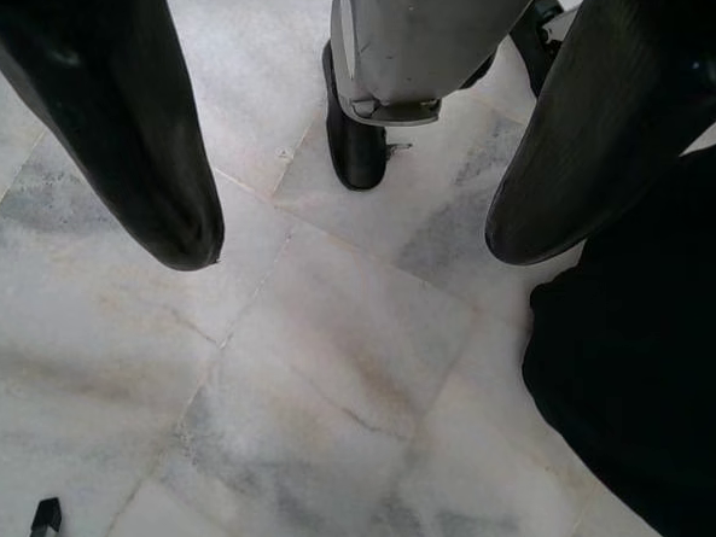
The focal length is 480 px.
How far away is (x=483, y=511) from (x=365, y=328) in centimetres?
30.0

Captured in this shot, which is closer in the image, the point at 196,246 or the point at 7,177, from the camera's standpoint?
the point at 196,246

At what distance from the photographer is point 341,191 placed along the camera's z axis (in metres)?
0.62

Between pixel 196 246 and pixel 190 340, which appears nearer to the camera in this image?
pixel 196 246

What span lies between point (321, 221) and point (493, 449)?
0.38 m

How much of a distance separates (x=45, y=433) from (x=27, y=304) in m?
0.16

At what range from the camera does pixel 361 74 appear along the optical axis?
284 millimetres

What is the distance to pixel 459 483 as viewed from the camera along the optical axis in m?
0.65

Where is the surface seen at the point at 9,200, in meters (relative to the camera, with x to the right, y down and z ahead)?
(-0.423, -0.082, 0.573)

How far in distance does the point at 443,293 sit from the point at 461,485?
26.1 centimetres

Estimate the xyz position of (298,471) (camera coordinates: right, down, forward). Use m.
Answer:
(-0.077, 0.263, 0.621)

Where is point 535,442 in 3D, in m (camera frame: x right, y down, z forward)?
(0.242, 0.238, 0.657)

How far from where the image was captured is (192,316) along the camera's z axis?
1.972 feet

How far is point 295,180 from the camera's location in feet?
2.00

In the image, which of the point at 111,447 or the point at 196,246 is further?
the point at 111,447

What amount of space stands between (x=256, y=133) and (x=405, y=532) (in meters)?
0.56

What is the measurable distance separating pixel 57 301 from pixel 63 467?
20.7cm

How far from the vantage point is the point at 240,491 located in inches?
24.11

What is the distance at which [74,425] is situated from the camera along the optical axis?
0.59 m

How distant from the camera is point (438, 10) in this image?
0.573 ft

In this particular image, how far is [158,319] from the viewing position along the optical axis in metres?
0.60
